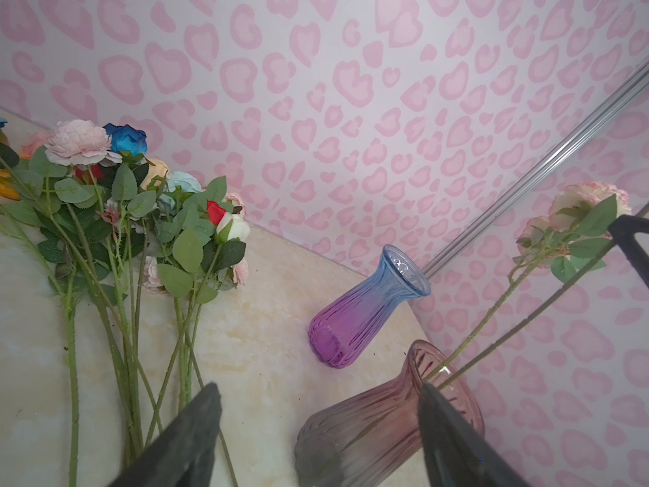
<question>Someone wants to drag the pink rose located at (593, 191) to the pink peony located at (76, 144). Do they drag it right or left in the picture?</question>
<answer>Left.</answer>
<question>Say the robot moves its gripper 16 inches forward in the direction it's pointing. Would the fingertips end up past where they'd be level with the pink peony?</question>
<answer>Yes.</answer>
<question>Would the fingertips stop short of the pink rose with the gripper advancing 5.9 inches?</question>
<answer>Yes.</answer>
